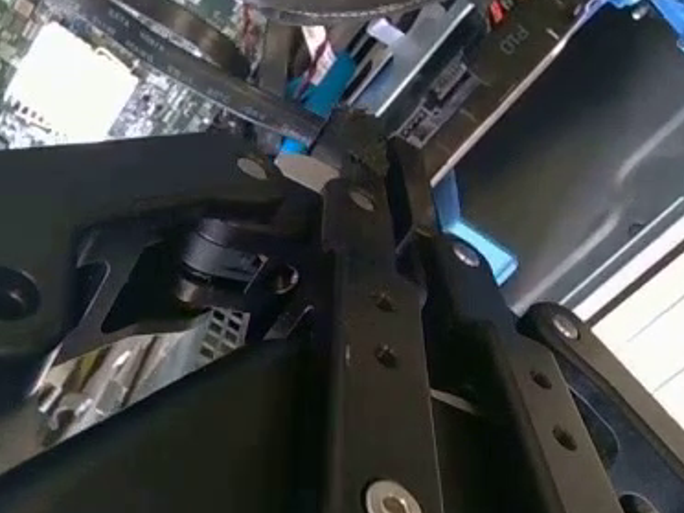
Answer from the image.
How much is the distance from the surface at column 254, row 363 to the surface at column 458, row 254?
The surface at column 254, row 363 and the surface at column 458, row 254 are 5.0 cm apart.
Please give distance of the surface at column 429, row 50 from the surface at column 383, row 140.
A straight line from the surface at column 429, row 50 to the surface at column 383, row 140 would be 3.9 cm long.
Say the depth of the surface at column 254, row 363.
In this image, the depth of the surface at column 254, row 363 is roughly 8.5 cm.
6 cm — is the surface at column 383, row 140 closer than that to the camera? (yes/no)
no
